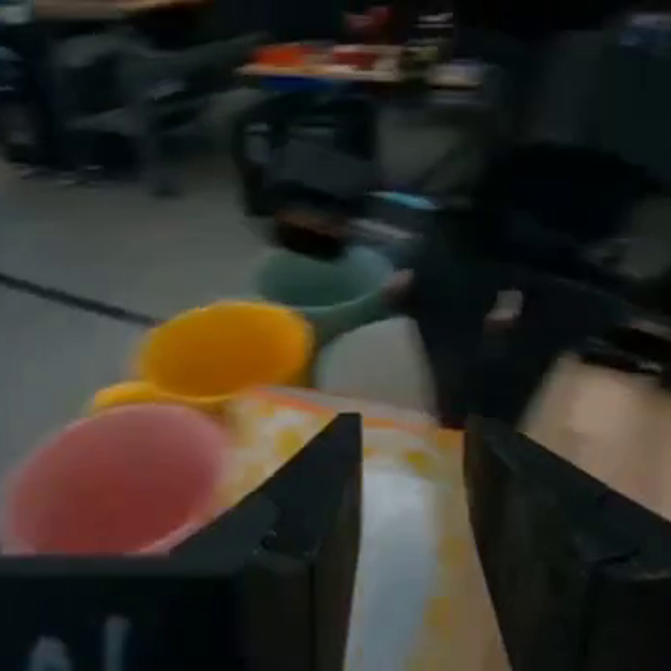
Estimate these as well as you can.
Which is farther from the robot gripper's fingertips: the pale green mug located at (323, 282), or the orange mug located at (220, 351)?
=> the pale green mug
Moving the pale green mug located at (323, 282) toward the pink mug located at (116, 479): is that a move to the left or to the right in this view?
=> left
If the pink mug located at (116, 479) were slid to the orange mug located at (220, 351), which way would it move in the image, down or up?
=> up
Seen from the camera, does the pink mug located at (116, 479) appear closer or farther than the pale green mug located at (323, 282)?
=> closer
